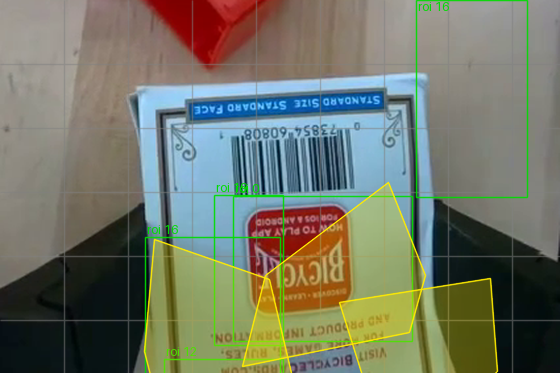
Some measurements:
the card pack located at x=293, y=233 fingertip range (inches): 1
